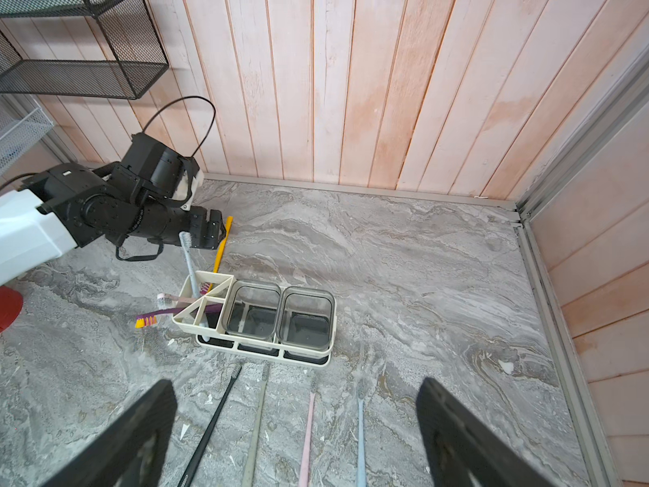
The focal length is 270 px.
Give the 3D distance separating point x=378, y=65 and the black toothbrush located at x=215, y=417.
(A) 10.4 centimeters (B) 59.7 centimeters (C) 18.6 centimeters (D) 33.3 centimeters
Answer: (B)
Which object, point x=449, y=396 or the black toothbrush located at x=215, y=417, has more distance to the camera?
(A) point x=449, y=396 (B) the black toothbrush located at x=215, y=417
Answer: (B)
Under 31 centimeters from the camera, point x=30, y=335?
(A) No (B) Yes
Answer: (A)
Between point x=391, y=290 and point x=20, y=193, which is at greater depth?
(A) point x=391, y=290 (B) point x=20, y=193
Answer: (A)
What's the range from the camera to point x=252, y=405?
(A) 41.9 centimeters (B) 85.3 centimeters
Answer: (A)
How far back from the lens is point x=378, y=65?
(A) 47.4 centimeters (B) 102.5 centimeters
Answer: (A)
